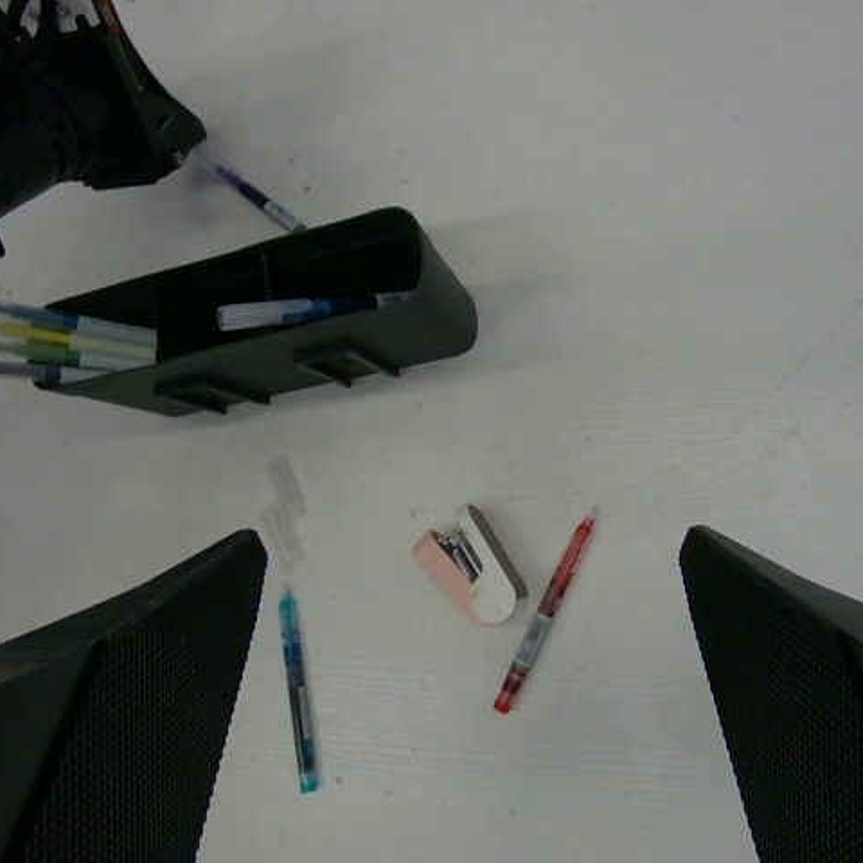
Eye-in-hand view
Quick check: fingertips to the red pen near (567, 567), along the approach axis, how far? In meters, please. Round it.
About 0.11 m.
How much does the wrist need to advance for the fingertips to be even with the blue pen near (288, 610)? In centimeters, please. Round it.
It's 12 cm.
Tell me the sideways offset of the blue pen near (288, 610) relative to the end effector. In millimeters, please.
Close to 116 mm to the left.
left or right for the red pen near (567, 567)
right
